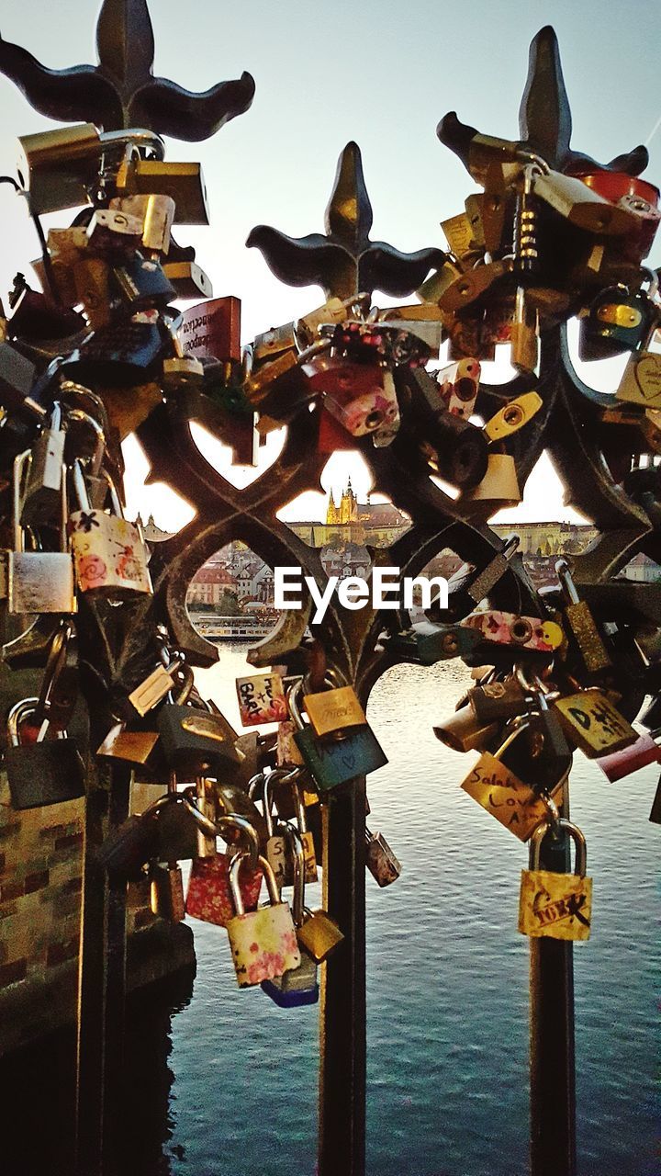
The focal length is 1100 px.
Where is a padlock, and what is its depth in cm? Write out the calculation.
Pixel: (306, 971)
Edge pixels: (294, 831), (294, 1007)
Apparent size = 1007 - 831 = 176 px
True size ≈ 8.1 cm
Depth = focal length * true size / apparent size = 1100 * 8.1 / 176 = 50.6 cm
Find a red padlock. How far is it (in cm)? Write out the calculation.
Pixel: (218, 889)
Edge pixels: (186, 901), (262, 874)
Apparent size = sqrt((262 - 186)^2 + (901 - 874)^2) = 81 px
True size ≈ 3.6 cm
Depth = focal length * true size / apparent size = 1100 * 3.6 / 81 = 48.9 cm
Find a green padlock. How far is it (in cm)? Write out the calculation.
Pixel: (337, 751)
Edge pixels: (287, 701), (367, 773)
Apparent size = sqrt((367 - 287)^2 + (773 - 701)^2) = 108 px
True size ≈ 4.9 cm
Depth = focal length * true size / apparent size = 1100 * 4.9 / 108 = 49.9 cm
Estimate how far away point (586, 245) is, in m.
0.548
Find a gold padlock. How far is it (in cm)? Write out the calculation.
Pixel: (507, 792)
Edge pixels: (482, 751), (532, 831)
Apparent size = sqrt((532 - 482)^2 + (831 - 751)^2) = 94 px
True size ≈ 4.5 cm
Depth = focal length * true size / apparent size = 1100 * 4.5 / 94 = 52.7 cm
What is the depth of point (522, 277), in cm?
54.0
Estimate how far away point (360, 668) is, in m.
0.533
